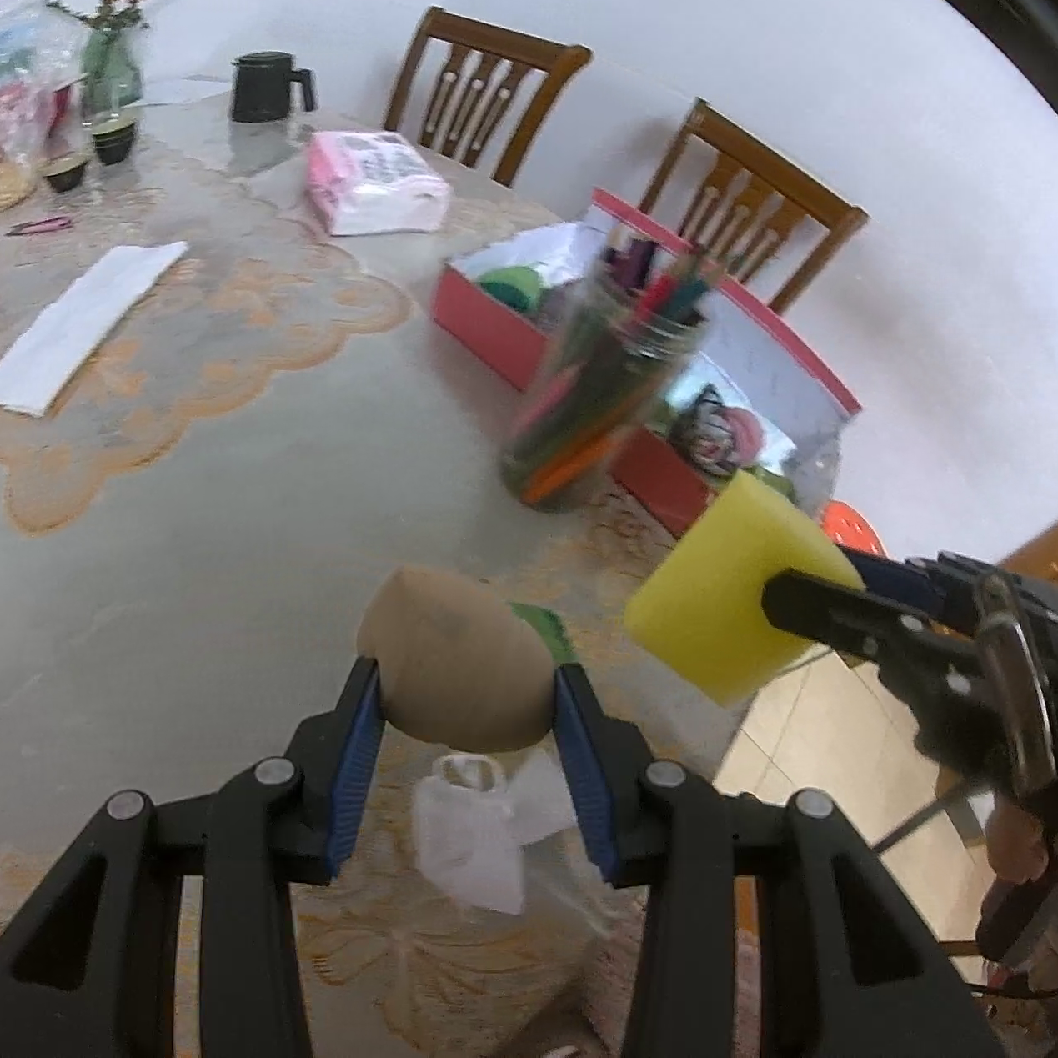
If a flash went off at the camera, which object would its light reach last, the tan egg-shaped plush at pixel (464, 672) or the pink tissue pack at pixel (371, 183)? The pink tissue pack.
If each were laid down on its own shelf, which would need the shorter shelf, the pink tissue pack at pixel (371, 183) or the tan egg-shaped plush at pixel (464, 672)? The tan egg-shaped plush.
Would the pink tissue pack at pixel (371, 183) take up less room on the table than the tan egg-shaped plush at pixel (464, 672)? No.
